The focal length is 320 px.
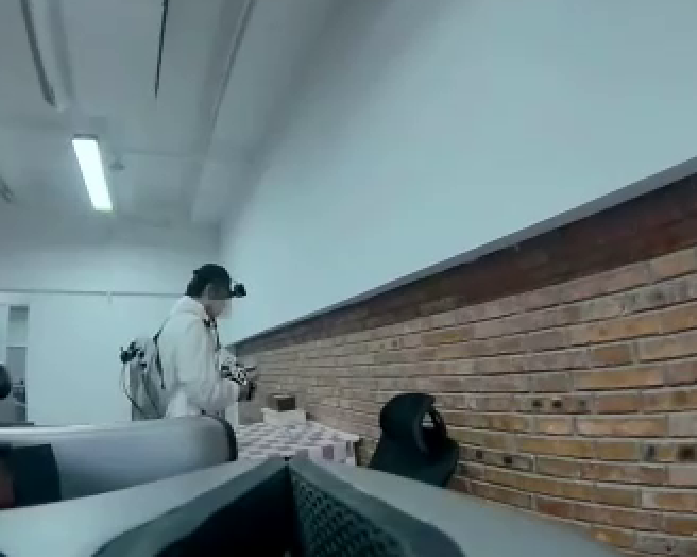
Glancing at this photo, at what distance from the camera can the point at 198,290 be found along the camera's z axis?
1.410 metres

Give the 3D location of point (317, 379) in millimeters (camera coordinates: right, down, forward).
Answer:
(-182, 630, 1929)

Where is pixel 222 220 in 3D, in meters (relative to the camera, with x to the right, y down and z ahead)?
(-1.662, -0.803, 4.021)

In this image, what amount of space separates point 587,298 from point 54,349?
14.822 feet

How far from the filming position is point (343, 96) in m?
1.563

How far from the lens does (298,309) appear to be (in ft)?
6.264

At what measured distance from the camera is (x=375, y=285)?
1.308m

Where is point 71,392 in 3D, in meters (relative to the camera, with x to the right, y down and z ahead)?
(-3.133, 1.285, 2.685)

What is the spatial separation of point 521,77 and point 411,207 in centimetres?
54.1

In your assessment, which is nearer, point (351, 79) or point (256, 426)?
point (351, 79)

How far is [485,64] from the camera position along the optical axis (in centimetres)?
87.9

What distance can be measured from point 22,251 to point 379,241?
431.2cm

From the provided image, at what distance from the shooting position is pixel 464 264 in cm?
111.6

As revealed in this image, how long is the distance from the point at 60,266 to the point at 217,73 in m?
3.043

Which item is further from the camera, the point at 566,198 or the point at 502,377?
the point at 502,377

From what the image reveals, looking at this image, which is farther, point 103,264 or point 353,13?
point 103,264

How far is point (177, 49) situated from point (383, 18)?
142.8 centimetres

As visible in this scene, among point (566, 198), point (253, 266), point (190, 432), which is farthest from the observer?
point (253, 266)

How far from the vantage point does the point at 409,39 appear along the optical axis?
1147mm

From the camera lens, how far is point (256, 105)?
2.334 meters

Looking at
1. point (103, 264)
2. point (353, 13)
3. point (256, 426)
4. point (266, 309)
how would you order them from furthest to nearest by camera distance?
1. point (103, 264)
2. point (266, 309)
3. point (256, 426)
4. point (353, 13)

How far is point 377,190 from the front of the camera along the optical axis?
1323 mm

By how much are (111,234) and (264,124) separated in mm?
2562
